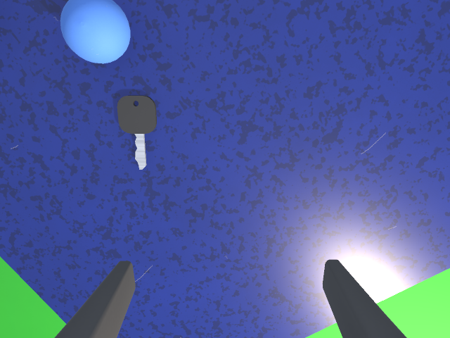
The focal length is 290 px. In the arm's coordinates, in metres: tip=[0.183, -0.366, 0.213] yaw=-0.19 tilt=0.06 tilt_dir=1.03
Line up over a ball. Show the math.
Ball: at (95, 29)
Going straight down, the gripper lands at: (224, 184)
Error right in the image ≈ -0.073 m
Error up in the image ≈ 0.107 m
Image right, in the arm's axes = (cos(yaw), sin(yaw)) = (cos(-0.19), sin(-0.19)) = (0.982, -0.189)
Image up, in the arm's axes = (-sin(yaw), cos(yaw)) = (0.189, 0.982)
Move = error right · image right + error up · image up = -0.073 · (0.982, -0.189) + 0.107 · (0.189, 0.982) = (-0.051, 0.119) m
Goal = tip + move = (0.183, -0.366) + (-0.051, 0.119) = (0.132, -0.247) m
Distance to move = √((-0.051)² + 0.119²) = 0.129 m
Already lined up (within 0.02 m)? 0.129 ≥ 0.02, so no
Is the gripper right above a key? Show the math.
Key: at (138, 121)
Going straight down, the gripper lands at: (224, 184)
Error right in the image ≈ -0.064 m
Error up in the image ≈ 0.051 m
Image right, in the arm's axes = (cos(yaw), sin(yaw)) = (cos(-0.19), sin(-0.19)) = (0.982, -0.189)
Image up, in the arm's axes = (-sin(yaw), cos(yaw)) = (0.189, 0.982)
Move = error right · image right + error up · image up = -0.064 · (0.982, -0.189) + 0.051 · (0.189, 0.982) = (-0.053, 0.062) m
Goal = tip + move = (0.183, -0.366) + (-0.053, 0.062) = (0.130, -0.304) m
Distance to move = √((-0.053)² + 0.062²) = 0.082 m
Lined up (within 0.02 m)? 0.082 ≥ 0.02, so no
